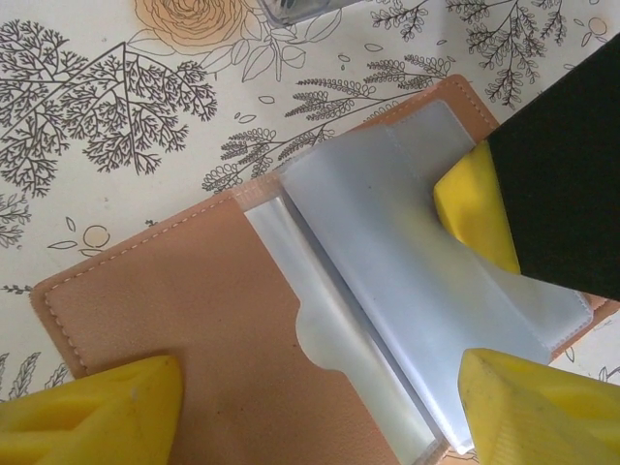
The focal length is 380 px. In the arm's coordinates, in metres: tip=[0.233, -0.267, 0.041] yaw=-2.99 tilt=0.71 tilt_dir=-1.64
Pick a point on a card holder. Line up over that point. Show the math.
Card holder: pixel (195, 321)
Spot straight below the gripper: (309, 364)
Offset right in the image: about -0.034 m
Offset up in the image: about 0.012 m
Image right, in the arm's axes = (cos(yaw), sin(yaw)) = (cos(-2.99), sin(-2.99)) = (-0.989, -0.151)
Image up, in the arm's axes = (-sin(yaw), cos(yaw)) = (0.151, -0.989)
Move = offset right * image right + offset up * image up = -0.034 * (-0.989, -0.151) + 0.012 * (0.151, -0.989) = (0.035, -0.007) m
Goal = tip + move = (0.233, -0.267) + (0.035, -0.007) = (0.268, -0.274) m
Distance to move = sqrt(0.035^2 + (-0.007)^2) = 0.036 m
Lined up to begin with (within 0.02 m)? 0.036 >= 0.02, so no
